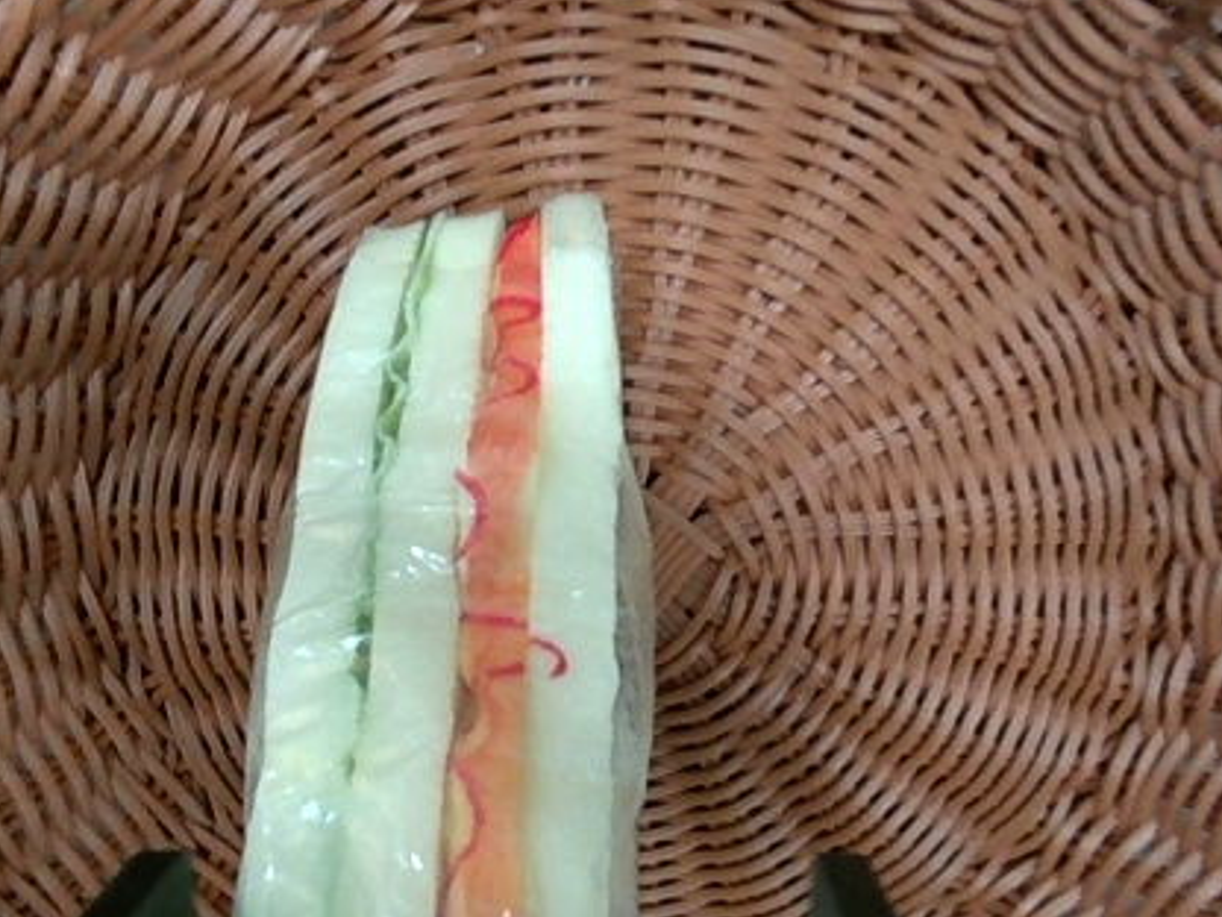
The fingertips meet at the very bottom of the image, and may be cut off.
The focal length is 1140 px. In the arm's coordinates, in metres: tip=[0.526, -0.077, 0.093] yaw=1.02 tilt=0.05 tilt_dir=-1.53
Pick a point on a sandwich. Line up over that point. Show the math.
Sandwich: at (456, 703)
Going straight down, the gripper lands at: (511, 880)
Offset right in the picture ~ -0.005 m
Offset up in the picture ~ 0.030 m
Picture right, in the arm's axes = (cos(yaw), sin(yaw)) = (cos(1.02), sin(1.02)) = (0.523, 0.852)
Picture up, in the arm's axes = (-sin(yaw), cos(yaw)) = (-0.852, 0.523)
Move = offset right * picture right + offset up * picture up = -0.005 * (0.523, 0.852) + 0.030 * (-0.852, 0.523) = (-0.028, 0.011) m
Target = tip + move = (0.526, -0.077) + (-0.028, 0.011) = (0.498, -0.066) m
Distance to move = sqrt((-0.028)**2 + 0.011**2) = 0.030 m
Lined up before the move (within 0.02 m)? 0.030 >= 0.02, so no
